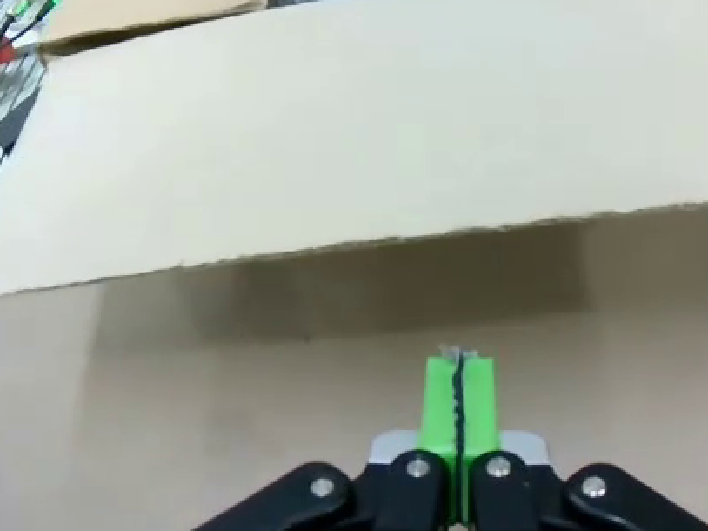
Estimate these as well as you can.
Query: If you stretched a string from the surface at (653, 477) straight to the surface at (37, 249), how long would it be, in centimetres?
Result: My estimate is 23.7 centimetres.
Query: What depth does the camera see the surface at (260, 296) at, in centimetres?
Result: It's 29.1 centimetres away.
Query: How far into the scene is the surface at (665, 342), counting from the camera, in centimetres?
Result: Roughly 23.8 centimetres.
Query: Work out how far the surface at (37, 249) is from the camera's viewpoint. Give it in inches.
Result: About 7.5 inches.
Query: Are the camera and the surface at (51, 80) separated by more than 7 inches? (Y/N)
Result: Y
